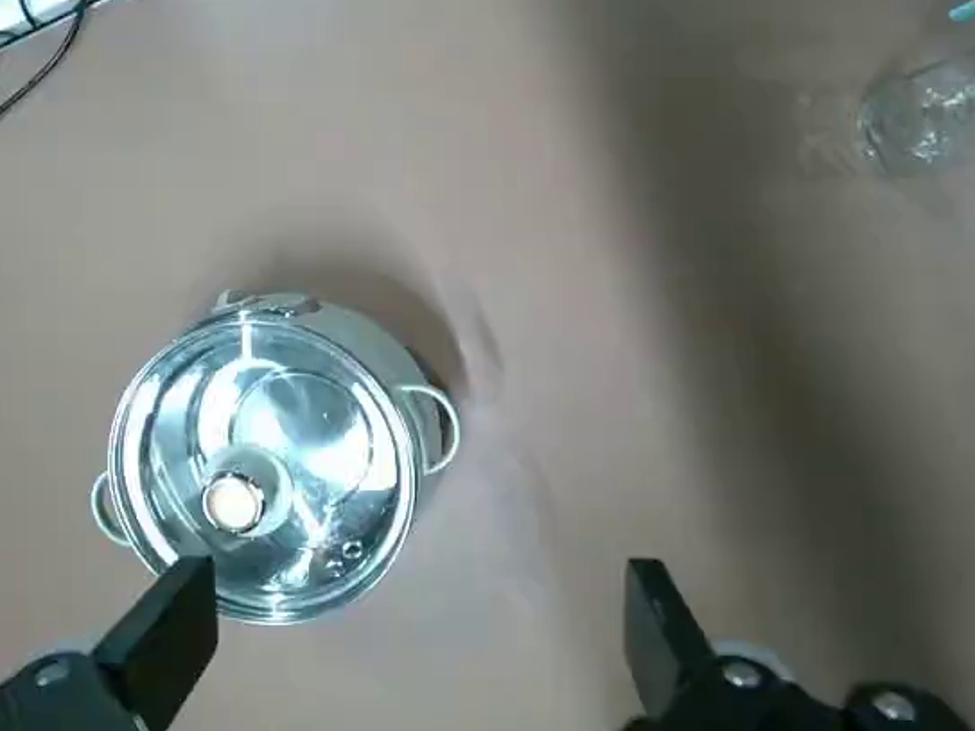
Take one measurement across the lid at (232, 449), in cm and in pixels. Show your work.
True span: about 24.4 cm
Endpoints: (129, 386), (396, 550)
Apparent span = sqrt((396 - 129)^2 + (550 - 386)^2) = 313 px
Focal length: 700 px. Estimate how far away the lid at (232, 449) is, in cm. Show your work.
Depth = focal length * true span / apparent span = 700 * 24.4 / 313 = 54.6 cm
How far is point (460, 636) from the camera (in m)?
0.68
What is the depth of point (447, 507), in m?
0.67
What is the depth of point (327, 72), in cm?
62.4
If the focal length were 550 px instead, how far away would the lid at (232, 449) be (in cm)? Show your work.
Depth = focal length * true span / apparent span = 550 * 24.4 / 313 = 42.9 cm
